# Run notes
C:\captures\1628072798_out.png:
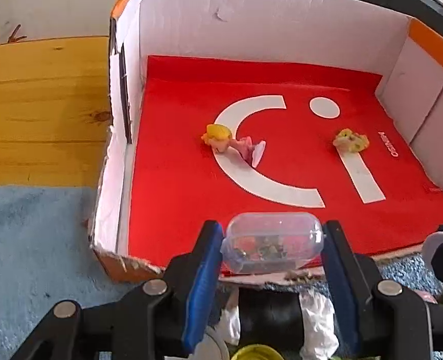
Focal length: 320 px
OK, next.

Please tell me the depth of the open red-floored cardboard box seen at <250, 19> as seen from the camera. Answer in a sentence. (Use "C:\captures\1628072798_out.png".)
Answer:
The camera sees the open red-floored cardboard box seen at <250, 19> at a depth of 26.7 cm.
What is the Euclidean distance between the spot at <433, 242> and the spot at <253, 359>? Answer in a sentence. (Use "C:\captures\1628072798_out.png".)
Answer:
The vector from the spot at <433, 242> to the spot at <253, 359> has a length of 10.9 cm.
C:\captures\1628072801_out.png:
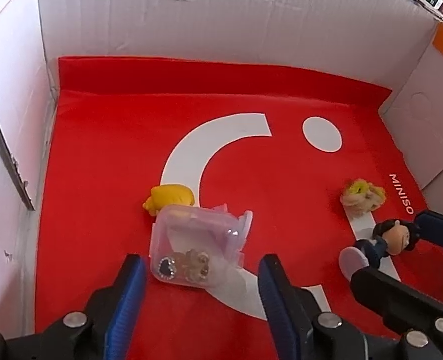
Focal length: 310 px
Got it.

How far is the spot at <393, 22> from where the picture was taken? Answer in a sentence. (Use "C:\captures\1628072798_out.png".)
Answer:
Seen from the camera, the spot at <393, 22> lies at a depth of 26.2 cm.
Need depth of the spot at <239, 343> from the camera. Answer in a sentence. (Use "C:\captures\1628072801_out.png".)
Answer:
The camera is separated from the spot at <239, 343> by 12.0 cm.
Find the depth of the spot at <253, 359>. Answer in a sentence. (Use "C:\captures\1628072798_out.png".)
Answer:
The spot at <253, 359> is at a depth of 14.9 cm.
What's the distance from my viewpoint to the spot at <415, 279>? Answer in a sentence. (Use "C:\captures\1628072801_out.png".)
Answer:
The distance between the lens and the spot at <415, 279> is 15.8 cm.
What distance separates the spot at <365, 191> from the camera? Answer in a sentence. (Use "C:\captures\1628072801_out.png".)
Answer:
The estimated depth of the spot at <365, 191> from the camera is 17.1 cm.
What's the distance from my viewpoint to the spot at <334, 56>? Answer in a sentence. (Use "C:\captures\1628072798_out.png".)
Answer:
The z-distance from the camera to the spot at <334, 56> is 29.9 cm.
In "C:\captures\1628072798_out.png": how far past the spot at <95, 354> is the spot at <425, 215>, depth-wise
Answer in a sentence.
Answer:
Measured from the camera, the spot at <425, 215> sits behind the spot at <95, 354> by 14.3 cm.
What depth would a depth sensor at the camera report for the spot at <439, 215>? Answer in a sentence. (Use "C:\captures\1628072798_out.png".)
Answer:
The camera's distance to the spot at <439, 215> comes out to 21.3 cm.
